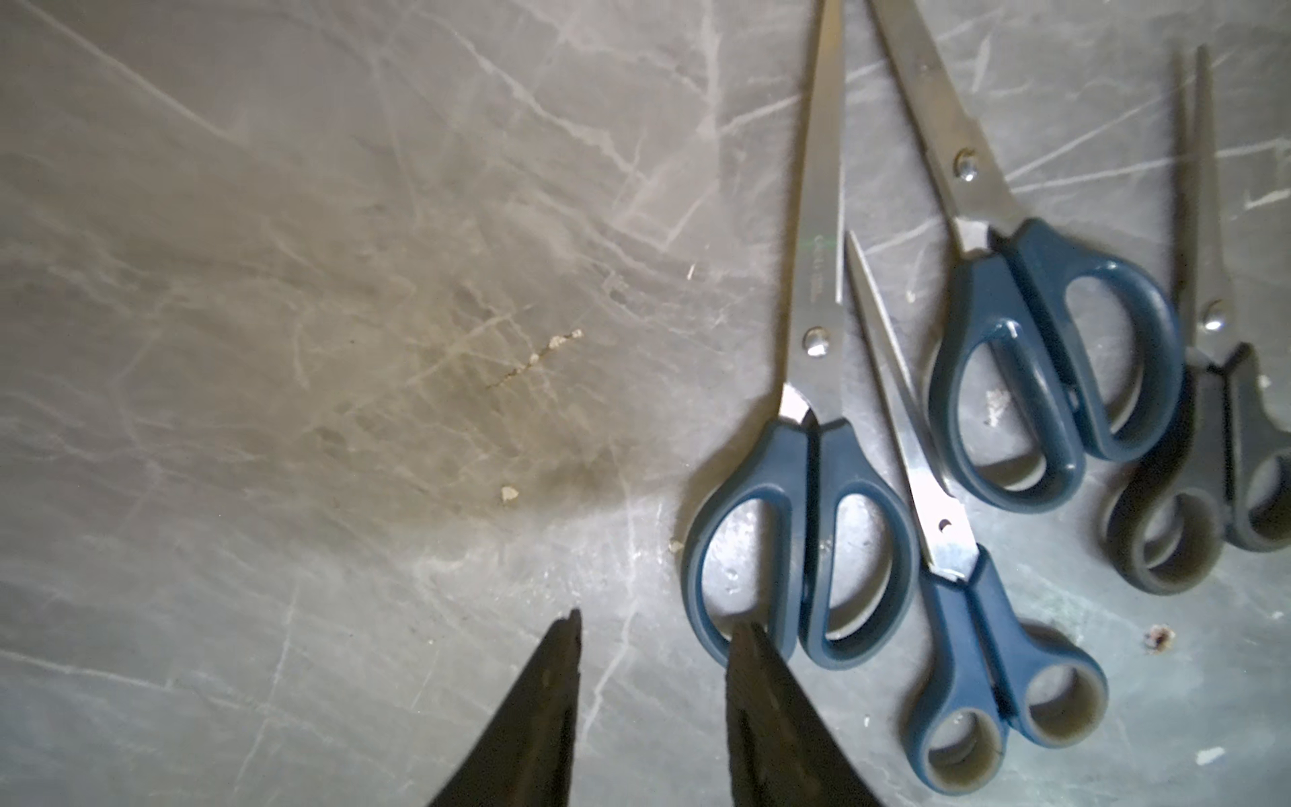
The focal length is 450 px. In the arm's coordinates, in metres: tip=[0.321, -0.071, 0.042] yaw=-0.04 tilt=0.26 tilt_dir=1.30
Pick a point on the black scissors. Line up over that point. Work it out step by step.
Black scissors: at (1181, 466)
Spot straight below the gripper: (640, 550)
Gap right in the picture ≈ 0.152 m
Gap up in the picture ≈ 0.022 m
Picture right, in the arm's axes = (cos(yaw), sin(yaw)) = (cos(-0.04), sin(-0.04)) = (0.999, -0.040)
Picture up, in the arm's axes = (-sin(yaw), cos(yaw)) = (0.040, 0.999)
Move = gap right × picture right + gap up × picture up = 0.152 × (0.999, -0.040) + 0.022 × (0.040, 0.999) = (0.153, 0.016) m
Target = tip + move = (0.321, -0.071) + (0.153, 0.016) = (0.474, -0.055) m
Distance to move = √(0.153² + 0.016²) = 0.154 m
Lined up to begin with (within 0.02 m)? 0.154 ≥ 0.02, so no
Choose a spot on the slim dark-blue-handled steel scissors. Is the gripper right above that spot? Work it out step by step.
Slim dark-blue-handled steel scissors: at (1019, 267)
Spot straight below the gripper: (640, 550)
Gap right in the picture ≈ 0.095 m
Gap up in the picture ≈ 0.074 m
Picture right, in the arm's axes = (cos(yaw), sin(yaw)) = (cos(-0.04), sin(-0.04)) = (0.999, -0.040)
Picture up, in the arm's axes = (-sin(yaw), cos(yaw)) = (0.040, 0.999)
Move = gap right × picture right + gap up × picture up = 0.095 × (0.999, -0.040) + 0.074 × (0.040, 0.999) = (0.098, 0.070) m
Target = tip + move = (0.321, -0.071) + (0.098, 0.070) = (0.419, -0.001) m
Distance to move = √(0.098² + 0.070²) = 0.120 m
Lined up (within 0.02 m)? 0.120 ≥ 0.02, so no
